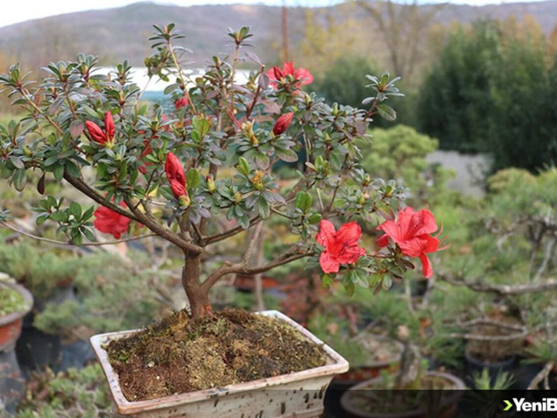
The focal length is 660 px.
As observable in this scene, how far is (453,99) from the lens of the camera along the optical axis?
6844 mm

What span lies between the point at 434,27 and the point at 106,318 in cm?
931

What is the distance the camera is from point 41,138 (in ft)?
3.04

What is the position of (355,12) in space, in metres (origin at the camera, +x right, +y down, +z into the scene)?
(1.37, -3.47, 11.66)

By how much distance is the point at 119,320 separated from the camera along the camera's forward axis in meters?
2.63

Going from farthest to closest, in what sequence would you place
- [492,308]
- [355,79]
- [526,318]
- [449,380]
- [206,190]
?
[355,79] → [492,308] → [449,380] → [526,318] → [206,190]

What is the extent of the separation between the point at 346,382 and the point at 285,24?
775 centimetres

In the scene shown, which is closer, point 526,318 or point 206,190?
point 206,190

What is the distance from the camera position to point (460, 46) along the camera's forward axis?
6.82 metres

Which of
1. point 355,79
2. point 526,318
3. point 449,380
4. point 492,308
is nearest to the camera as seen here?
point 526,318

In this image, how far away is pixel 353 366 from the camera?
2812mm

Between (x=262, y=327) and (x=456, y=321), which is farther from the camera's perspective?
(x=456, y=321)

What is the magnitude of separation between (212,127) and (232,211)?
0.30 m

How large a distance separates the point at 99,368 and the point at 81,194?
1.62 m

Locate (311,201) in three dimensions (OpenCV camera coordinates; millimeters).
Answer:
(48, -11, 953)

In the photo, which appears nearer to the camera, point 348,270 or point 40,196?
point 348,270

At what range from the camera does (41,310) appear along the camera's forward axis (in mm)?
3477

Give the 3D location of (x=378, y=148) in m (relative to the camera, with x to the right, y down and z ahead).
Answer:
(0.65, -0.39, 4.27)

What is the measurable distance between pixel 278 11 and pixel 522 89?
566 centimetres

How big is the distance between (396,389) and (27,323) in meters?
1.92

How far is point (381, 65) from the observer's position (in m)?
10.0

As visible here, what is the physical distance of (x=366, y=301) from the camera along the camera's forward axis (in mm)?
2414

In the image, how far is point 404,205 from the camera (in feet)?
3.44
